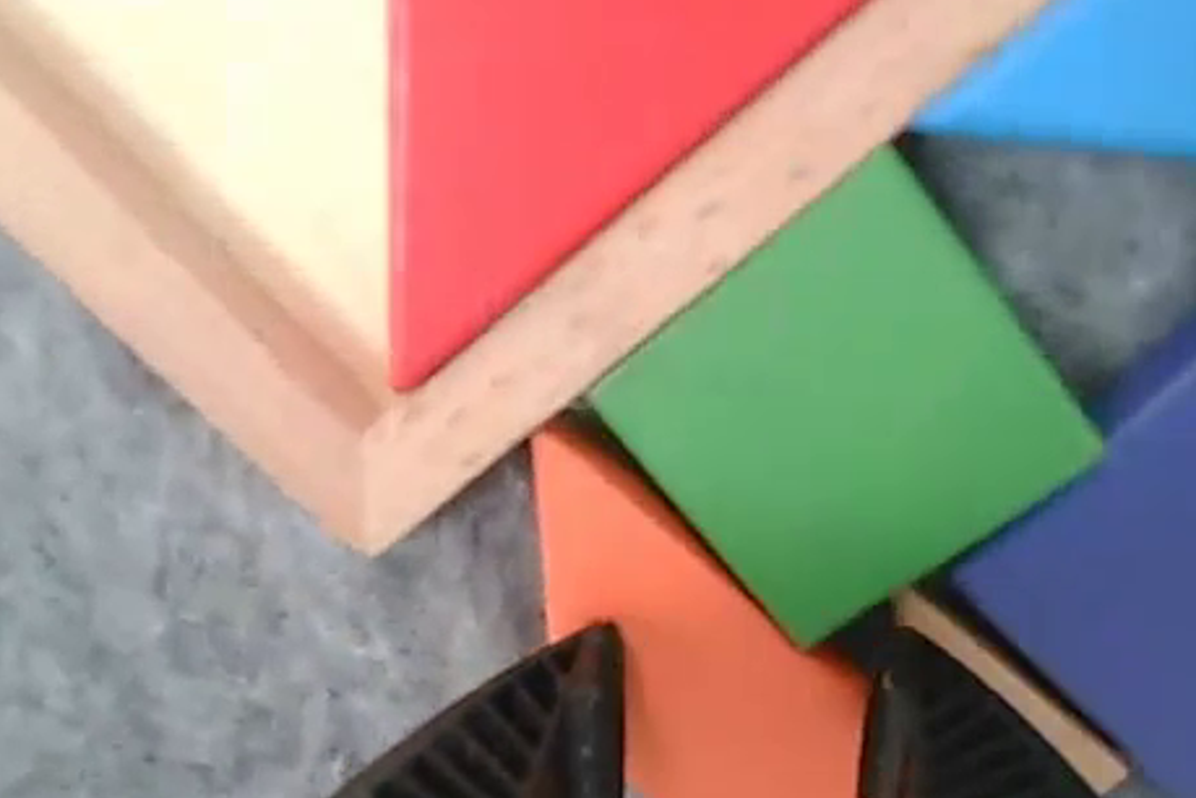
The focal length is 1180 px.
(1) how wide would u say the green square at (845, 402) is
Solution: Roughly 3.5 cm
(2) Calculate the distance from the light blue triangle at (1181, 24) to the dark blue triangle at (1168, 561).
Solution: Roughly 5.1 cm
